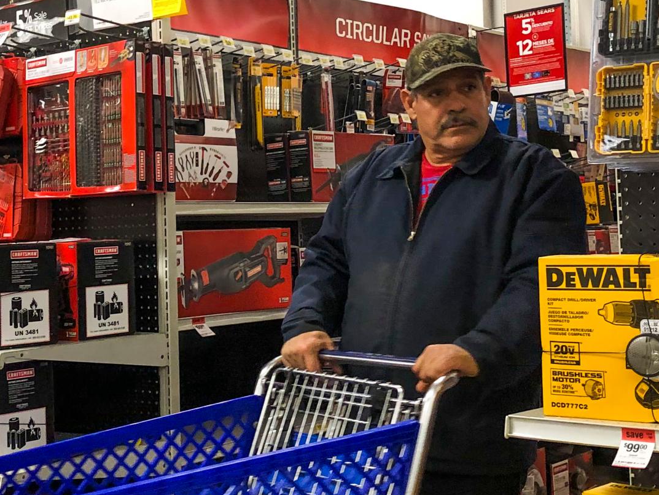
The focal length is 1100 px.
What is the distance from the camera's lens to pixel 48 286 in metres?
3.21

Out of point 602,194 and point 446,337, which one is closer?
point 446,337

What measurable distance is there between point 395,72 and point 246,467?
4065mm

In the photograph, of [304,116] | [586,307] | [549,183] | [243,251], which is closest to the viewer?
[586,307]

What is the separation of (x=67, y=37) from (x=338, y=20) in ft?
11.3

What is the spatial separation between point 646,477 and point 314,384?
0.82m

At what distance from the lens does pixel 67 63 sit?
11.6 feet

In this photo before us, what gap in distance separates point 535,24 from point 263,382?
427 cm

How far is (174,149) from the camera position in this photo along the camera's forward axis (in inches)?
138

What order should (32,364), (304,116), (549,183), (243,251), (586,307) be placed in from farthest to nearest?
(304,116) > (243,251) > (32,364) > (549,183) > (586,307)

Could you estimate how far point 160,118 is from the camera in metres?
3.44

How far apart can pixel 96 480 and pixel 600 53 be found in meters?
1.32

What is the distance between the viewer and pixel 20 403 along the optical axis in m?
3.14

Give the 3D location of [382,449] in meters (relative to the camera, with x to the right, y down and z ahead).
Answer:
(0.10, 0.37, 2.00)

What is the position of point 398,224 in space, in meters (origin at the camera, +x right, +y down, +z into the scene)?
(0.17, -0.06, 2.71)

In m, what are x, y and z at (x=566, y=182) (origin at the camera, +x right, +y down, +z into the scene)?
(0.55, -0.15, 2.57)

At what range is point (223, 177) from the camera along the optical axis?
410 cm

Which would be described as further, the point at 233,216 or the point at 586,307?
the point at 233,216

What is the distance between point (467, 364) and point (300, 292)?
2.44 ft

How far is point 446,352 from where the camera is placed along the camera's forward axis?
2.18 meters

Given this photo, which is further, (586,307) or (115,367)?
(115,367)

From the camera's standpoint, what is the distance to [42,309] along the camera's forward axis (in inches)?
126

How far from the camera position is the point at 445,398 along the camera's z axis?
252 cm
